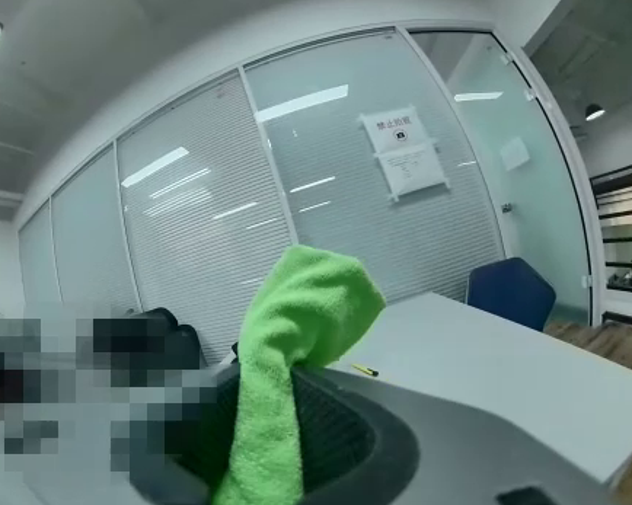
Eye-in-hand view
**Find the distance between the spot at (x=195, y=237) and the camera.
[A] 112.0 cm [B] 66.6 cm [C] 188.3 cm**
A

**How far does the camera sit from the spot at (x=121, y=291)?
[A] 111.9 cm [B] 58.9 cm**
A

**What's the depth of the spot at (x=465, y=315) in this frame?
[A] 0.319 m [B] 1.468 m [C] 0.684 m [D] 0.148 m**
C

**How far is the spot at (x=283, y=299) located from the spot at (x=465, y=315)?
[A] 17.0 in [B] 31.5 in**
B

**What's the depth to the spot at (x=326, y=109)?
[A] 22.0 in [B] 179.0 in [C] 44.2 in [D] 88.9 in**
C

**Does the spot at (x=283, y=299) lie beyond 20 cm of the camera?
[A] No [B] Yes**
A

